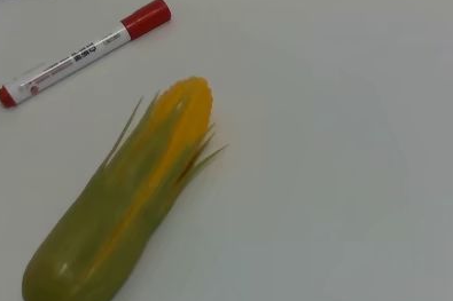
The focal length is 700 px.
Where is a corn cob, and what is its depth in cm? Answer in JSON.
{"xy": [119, 218], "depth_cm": 43.0}
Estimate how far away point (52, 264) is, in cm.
41.2
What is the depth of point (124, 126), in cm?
52.6
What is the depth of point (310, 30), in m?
0.59
